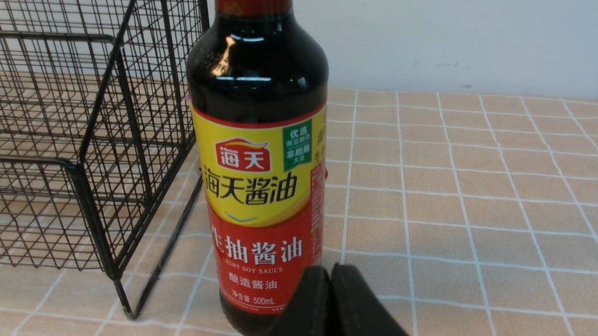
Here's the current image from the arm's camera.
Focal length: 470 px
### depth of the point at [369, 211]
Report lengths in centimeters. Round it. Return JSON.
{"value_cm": 40}

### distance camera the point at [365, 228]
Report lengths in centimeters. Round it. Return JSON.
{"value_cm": 39}

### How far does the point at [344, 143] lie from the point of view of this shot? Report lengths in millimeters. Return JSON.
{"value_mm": 495}

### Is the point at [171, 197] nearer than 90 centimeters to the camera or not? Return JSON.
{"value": true}

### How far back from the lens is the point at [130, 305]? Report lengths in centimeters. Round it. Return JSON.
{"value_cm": 31}

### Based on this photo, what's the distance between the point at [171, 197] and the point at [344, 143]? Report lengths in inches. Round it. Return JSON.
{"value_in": 7}

